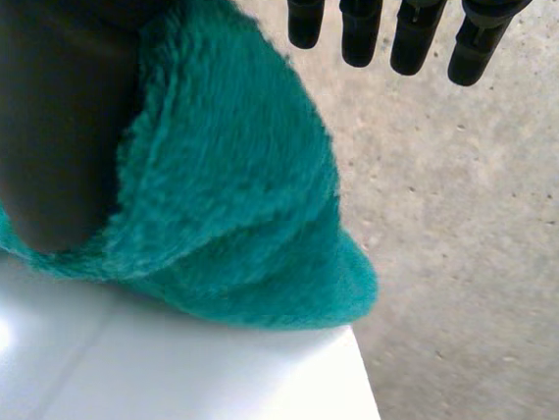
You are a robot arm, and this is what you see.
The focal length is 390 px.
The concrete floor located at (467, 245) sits 53.2 cm from the camera.
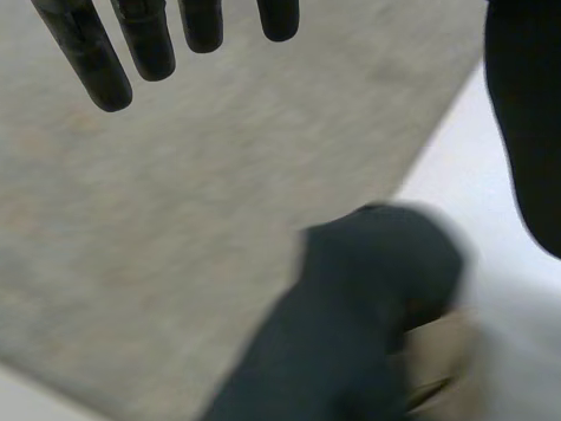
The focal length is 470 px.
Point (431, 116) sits 64.1 cm from the camera.
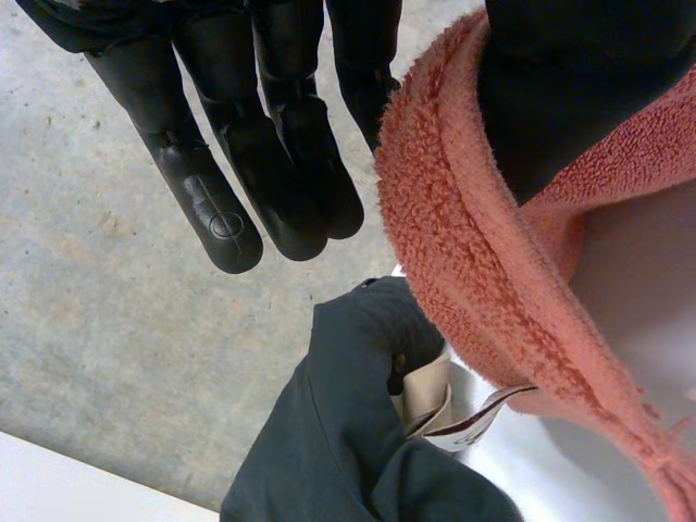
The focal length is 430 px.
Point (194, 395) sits 64.3 cm from the camera.
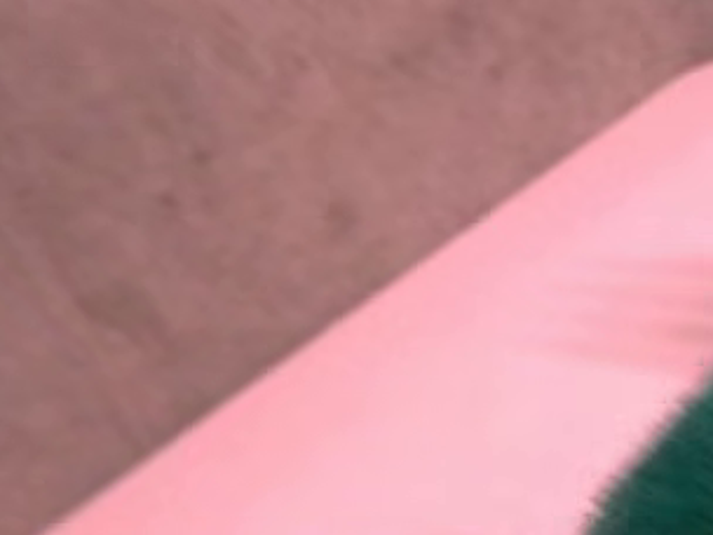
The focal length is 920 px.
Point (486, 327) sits 58.1 cm from the camera.
